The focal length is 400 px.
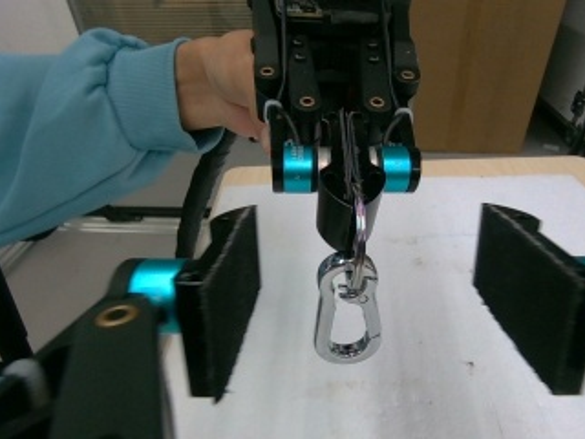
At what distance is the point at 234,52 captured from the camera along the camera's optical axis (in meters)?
0.231

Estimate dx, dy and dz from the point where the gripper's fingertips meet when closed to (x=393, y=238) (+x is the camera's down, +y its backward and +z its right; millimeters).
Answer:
(16, -349, 101)

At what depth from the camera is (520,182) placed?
543 millimetres

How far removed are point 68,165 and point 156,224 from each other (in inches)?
57.53

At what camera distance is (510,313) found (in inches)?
3.82

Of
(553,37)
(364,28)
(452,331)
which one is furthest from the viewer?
(553,37)

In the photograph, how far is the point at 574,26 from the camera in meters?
1.980

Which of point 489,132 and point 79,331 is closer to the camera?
point 79,331

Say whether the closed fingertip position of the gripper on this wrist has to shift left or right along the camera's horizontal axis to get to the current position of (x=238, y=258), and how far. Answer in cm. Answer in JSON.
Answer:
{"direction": "left", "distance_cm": 3.1}

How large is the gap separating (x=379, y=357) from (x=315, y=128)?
25.2cm

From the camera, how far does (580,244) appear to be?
42.9cm

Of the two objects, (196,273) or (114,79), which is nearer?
(196,273)

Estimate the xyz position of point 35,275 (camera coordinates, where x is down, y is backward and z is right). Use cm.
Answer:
(20.2, -151.7, -92.6)

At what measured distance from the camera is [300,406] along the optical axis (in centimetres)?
30.6

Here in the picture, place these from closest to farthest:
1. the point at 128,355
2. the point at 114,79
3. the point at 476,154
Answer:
the point at 128,355, the point at 114,79, the point at 476,154

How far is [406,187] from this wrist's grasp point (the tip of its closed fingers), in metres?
0.041

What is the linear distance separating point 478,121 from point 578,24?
0.770 m

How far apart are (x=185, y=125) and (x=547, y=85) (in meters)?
2.656

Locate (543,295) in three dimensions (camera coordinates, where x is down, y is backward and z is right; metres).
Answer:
(0.016, -0.081, 0.054)

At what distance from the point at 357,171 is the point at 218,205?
433 millimetres

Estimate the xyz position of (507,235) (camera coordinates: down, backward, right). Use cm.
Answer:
(0.4, -9.7, 5.5)

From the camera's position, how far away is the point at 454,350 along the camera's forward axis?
0.334 metres

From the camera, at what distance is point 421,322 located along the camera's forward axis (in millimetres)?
360

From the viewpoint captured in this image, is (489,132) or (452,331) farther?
(489,132)

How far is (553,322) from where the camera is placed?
7.8 cm

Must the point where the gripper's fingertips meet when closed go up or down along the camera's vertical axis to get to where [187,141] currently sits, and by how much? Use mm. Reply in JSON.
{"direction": "up", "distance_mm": 63}

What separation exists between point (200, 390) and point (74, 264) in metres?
1.667
